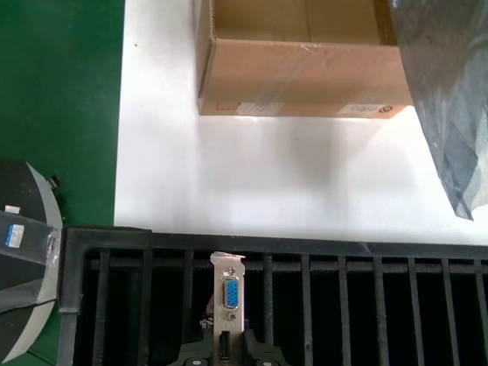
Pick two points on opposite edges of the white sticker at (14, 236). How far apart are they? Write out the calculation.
Real size ≈ 5.6 cm
Endpoints: (12, 247), (17, 225)
Size in pixels = √((17 - 12)² + (247 - 225)²) = 23 px
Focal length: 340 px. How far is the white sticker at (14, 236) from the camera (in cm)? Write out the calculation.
Distance from the camera = focal length × real size / size in pixels = 340 × 5.6 / 23 = 82.8 cm
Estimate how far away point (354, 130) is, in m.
0.523
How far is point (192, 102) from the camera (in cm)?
49.8
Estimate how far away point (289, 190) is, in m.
0.489
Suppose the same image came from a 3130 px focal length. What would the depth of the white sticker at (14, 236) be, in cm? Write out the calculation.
Distance from the camera = focal length × real size / size in pixels = 3130 × 5.6 / 23 = 762.1 cm
